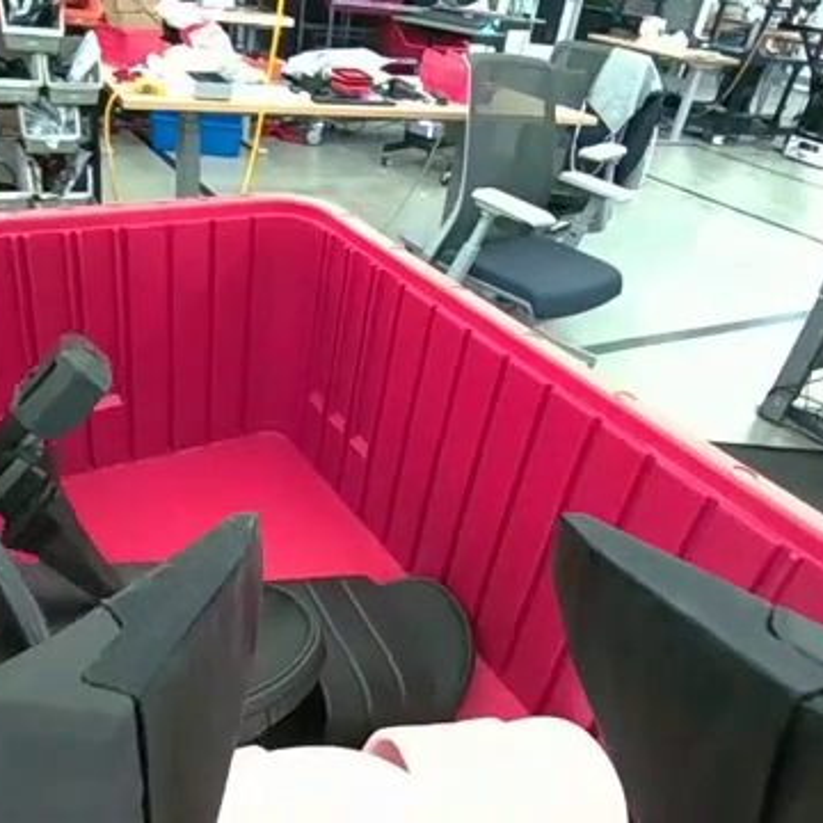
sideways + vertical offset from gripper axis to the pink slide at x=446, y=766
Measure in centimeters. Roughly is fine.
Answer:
Move 4 centimeters to the right and 22 centimeters down.
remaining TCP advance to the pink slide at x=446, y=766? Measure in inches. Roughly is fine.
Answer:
Looks like 7 inches.
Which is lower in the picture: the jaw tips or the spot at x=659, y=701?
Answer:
The spot at x=659, y=701 is lower in the picture.
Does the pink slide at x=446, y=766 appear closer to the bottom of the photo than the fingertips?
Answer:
Yes.
